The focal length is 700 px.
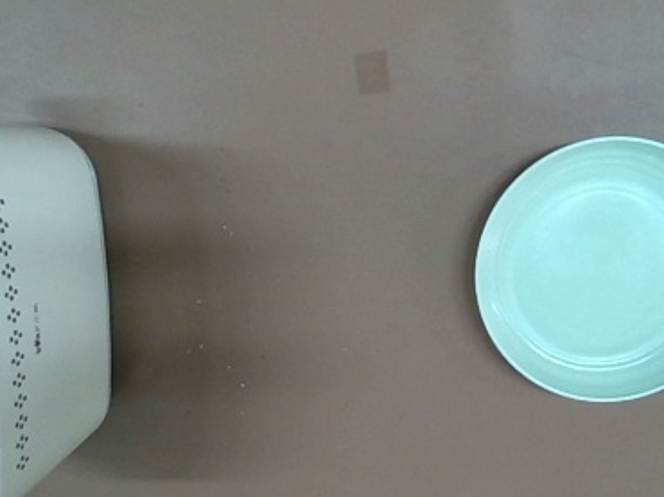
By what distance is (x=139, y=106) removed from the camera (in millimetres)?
538

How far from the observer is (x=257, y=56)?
523 mm

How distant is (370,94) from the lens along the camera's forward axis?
0.519 meters

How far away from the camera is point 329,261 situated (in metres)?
0.541

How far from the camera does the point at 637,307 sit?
1.692 ft

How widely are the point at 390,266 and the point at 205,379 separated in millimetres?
176

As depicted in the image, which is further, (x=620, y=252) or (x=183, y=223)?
(x=183, y=223)

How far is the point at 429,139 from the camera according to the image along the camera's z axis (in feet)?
1.704

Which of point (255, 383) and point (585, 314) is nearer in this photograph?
point (585, 314)

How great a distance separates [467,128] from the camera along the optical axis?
20.29 inches

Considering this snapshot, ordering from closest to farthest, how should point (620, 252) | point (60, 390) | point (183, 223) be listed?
1. point (60, 390)
2. point (620, 252)
3. point (183, 223)

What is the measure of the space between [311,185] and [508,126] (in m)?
0.155

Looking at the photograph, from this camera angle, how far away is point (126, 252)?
1.825 ft

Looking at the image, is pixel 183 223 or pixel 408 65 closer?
pixel 408 65

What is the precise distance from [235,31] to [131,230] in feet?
0.564

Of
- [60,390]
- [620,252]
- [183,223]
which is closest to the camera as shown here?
[60,390]

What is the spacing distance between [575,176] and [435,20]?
0.153m

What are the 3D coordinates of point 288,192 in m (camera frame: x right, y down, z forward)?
(-0.033, -0.042, 0.536)

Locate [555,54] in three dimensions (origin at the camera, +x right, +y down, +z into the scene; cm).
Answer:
(16.4, -14.2, 50.1)

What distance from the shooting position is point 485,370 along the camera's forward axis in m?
0.542

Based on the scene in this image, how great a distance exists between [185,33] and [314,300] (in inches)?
8.77

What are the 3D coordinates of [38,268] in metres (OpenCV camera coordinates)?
(-0.180, 0.012, 0.440)

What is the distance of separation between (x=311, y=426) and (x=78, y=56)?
0.337 m
